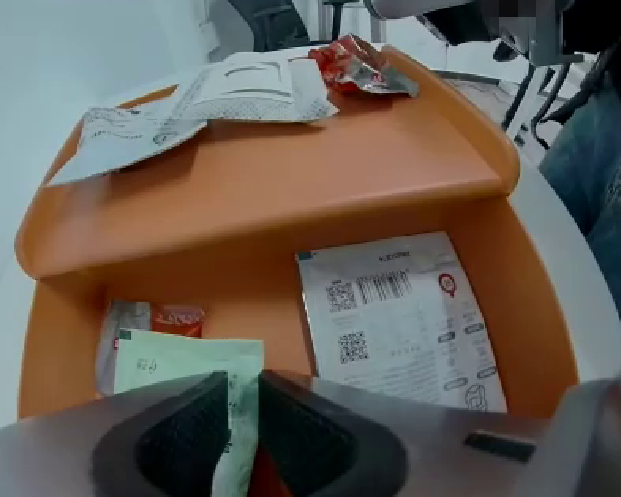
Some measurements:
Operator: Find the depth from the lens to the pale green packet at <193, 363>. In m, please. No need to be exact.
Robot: 0.10
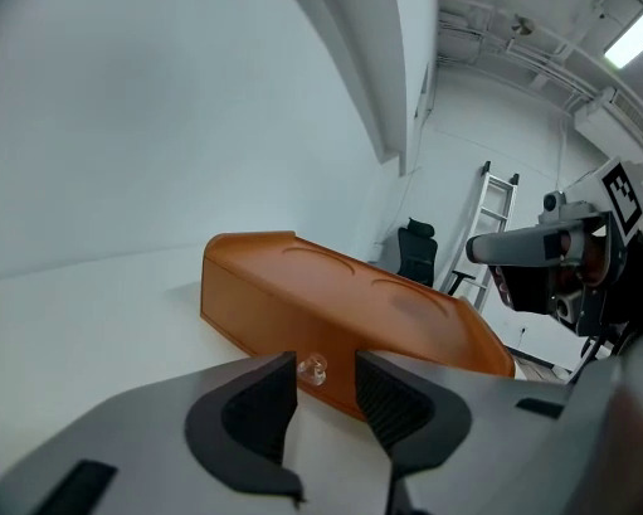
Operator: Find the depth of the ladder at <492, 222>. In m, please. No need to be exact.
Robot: 1.62
